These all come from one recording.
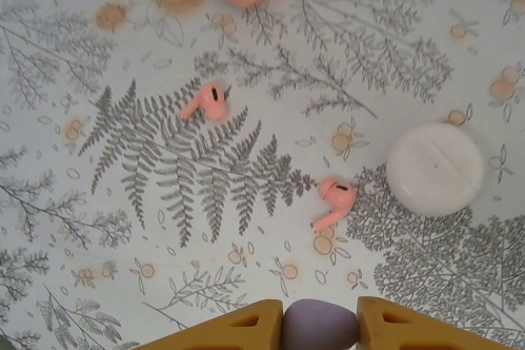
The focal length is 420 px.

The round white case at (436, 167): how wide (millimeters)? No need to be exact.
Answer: Approx. 49mm
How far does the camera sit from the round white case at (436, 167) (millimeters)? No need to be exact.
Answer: Approx. 212mm
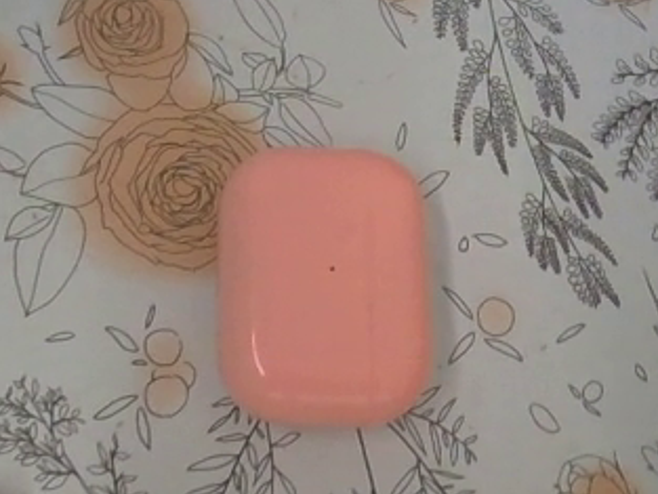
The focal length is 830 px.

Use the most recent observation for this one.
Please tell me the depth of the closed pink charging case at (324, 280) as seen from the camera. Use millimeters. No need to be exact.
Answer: Approx. 167mm
